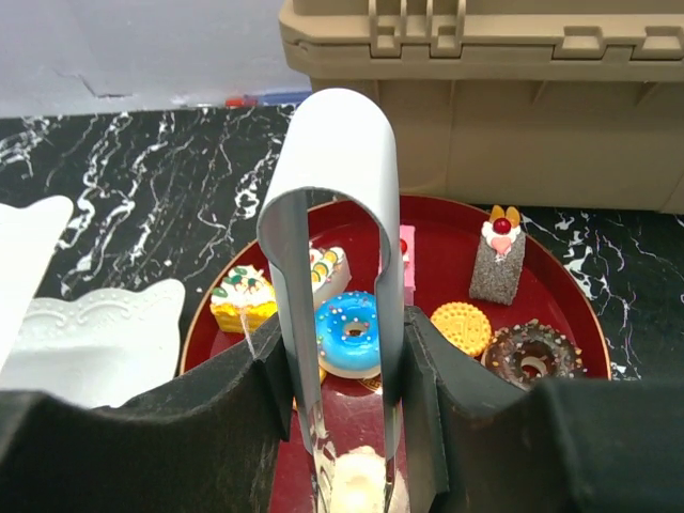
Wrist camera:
Direction check: does moving the top tier @ (675, 40) to the tray @ (553, 301) mean going left or right in the image?
A: left B: right
A: left
Which way in the image, up or down, should the robot move the tray @ (553, 301) to put it at the top tier @ (675, 40)?
A: down B: up
B: up
Would 40 centimeters of travel straight ahead put the fingertips further forward than the top tier @ (675, 40)?
A: Yes B: No
A: Yes
